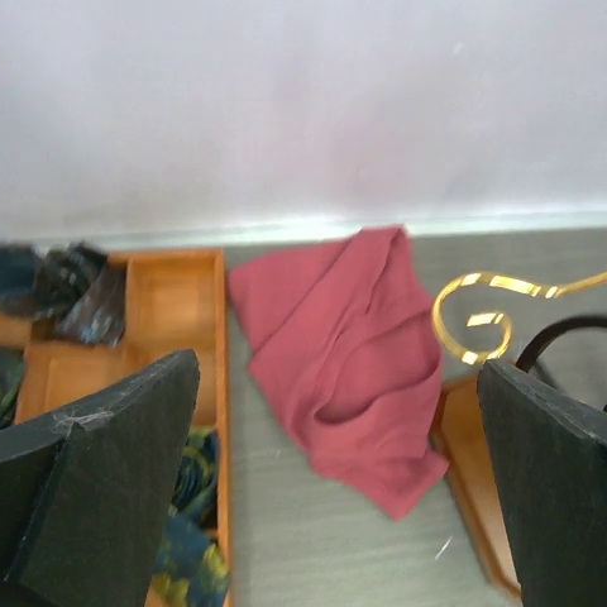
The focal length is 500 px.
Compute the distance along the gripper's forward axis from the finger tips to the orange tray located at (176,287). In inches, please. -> Approx. 10.3 in.
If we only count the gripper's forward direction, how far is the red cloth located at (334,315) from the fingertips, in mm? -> Approx. 225 mm.
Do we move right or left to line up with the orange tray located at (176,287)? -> Left.
